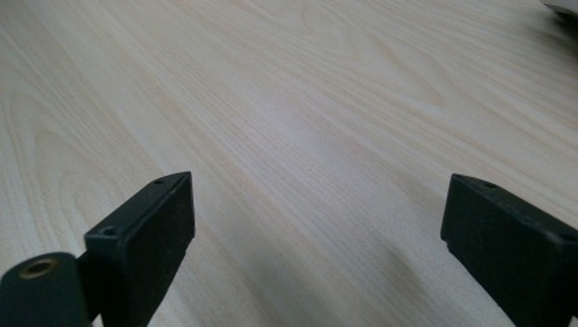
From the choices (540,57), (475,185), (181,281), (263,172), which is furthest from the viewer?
(540,57)

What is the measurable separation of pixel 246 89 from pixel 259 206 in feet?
0.242

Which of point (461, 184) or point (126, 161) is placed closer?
point (461, 184)

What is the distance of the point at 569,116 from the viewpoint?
14.9 cm

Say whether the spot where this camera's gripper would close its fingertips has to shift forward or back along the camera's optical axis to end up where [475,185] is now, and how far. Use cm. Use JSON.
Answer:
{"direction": "back", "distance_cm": 3.2}

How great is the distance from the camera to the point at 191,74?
0.591 feet

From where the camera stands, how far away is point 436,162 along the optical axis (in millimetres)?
140

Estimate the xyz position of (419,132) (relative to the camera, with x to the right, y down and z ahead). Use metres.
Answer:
(0.066, -0.016, 0.149)

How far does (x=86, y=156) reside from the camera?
0.506 feet

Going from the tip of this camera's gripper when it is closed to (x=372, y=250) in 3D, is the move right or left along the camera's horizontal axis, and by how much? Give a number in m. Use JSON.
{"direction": "right", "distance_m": 0.026}

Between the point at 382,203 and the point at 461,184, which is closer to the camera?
the point at 461,184

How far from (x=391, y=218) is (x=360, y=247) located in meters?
0.019

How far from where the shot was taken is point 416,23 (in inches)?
7.59

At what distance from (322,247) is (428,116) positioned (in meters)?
0.090

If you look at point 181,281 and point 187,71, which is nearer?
point 181,281

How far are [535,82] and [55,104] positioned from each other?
275 millimetres

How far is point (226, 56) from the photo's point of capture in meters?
0.187

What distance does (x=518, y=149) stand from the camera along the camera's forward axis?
0.464 ft

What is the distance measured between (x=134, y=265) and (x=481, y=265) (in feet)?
0.277

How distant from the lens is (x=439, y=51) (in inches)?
7.03

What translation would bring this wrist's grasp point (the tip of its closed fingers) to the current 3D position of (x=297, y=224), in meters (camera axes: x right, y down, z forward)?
(-0.005, 0.018, 0.016)

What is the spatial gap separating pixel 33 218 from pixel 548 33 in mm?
302

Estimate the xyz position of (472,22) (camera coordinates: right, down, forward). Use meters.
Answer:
(0.120, -0.092, 0.190)

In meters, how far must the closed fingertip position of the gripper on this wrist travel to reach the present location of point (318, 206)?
0.023

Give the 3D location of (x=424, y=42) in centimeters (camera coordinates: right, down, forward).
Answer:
(8.5, -7.6, 18.3)

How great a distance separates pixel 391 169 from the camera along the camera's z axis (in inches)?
5.49

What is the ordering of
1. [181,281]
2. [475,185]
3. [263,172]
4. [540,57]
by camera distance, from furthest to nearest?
1. [540,57]
2. [263,172]
3. [181,281]
4. [475,185]
